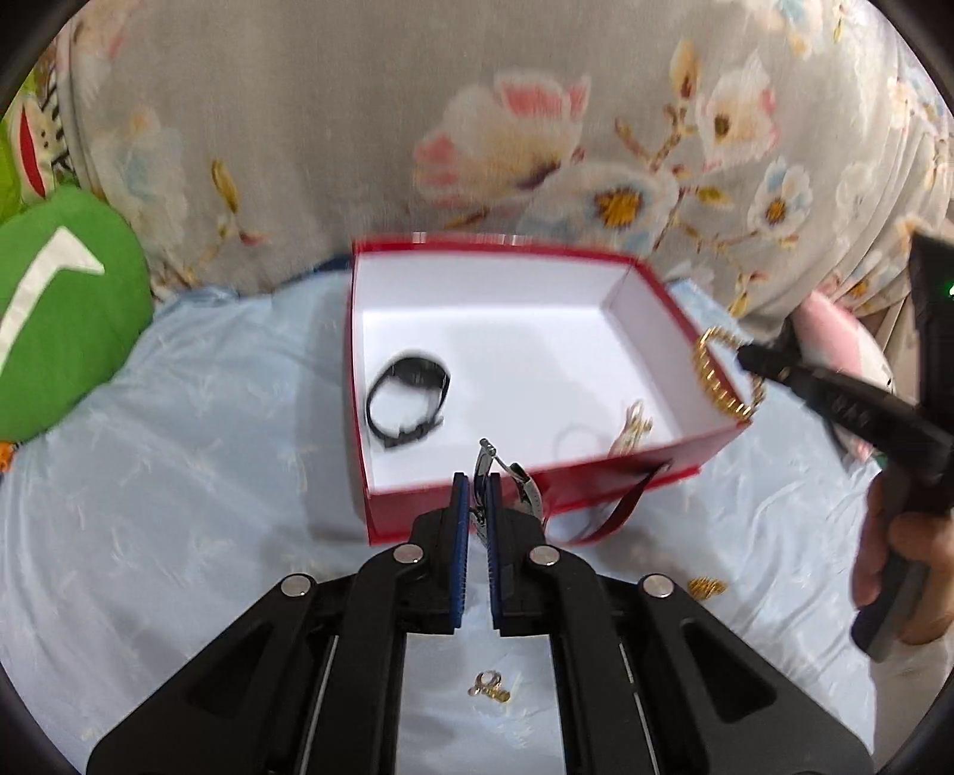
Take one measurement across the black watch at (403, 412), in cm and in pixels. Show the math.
Physical size: about 7.4 cm
Edge pixels: (397, 446), (414, 355)
Apparent size = sqrt((414 - 397)^2 + (446 - 355)^2) = 93 px
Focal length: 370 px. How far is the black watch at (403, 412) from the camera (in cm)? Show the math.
Depth = focal length * physical size / apparent size = 370 * 7.4 / 93 = 29.4 cm
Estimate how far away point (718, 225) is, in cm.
43.0
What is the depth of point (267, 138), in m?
0.265
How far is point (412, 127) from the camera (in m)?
0.296
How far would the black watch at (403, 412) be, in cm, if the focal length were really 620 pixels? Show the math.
Depth = focal length * physical size / apparent size = 620 * 7.4 / 93 = 49.3 cm
